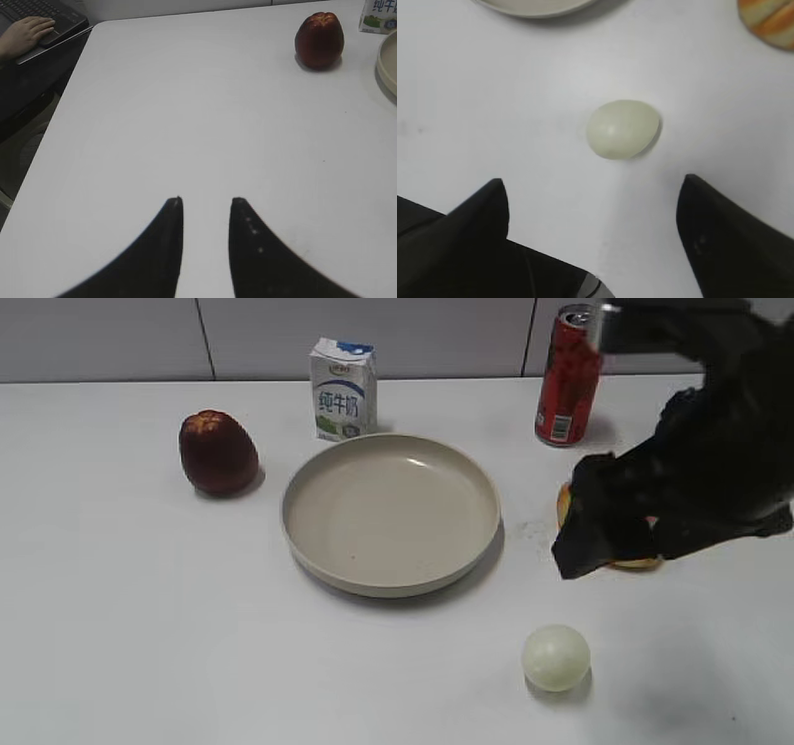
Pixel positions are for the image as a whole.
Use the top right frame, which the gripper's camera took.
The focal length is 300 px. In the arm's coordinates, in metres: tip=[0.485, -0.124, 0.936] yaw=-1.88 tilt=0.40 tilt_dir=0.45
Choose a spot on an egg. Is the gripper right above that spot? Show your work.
Egg: at (621, 129)
Going straight down, the gripper lands at: (633, 150)
Error right in the picture ≈ -0.009 m
Error up in the picture ≈ 0.016 m
Picture right, in the arm's axes = (cos(yaw), sin(yaw)) = (cos(-1.88), sin(-1.88)) = (-0.304, -0.953)
Picture up, in the arm's axes = (-sin(yaw), cos(yaw)) = (0.953, -0.304)
Move = error right * picture right + error up * picture up = -0.009 * (-0.304, -0.953) + 0.016 * (0.953, -0.304) = (0.018, 0.004) m
Goal = tip + move = (0.485, -0.124) + (0.018, 0.004) = (0.503, -0.120) m
Distance to move = sqrt(0.018^2 + 0.004^2) = 0.018 m
Lined up (within 0.02 m)? 0.018 < 0.02, so yes
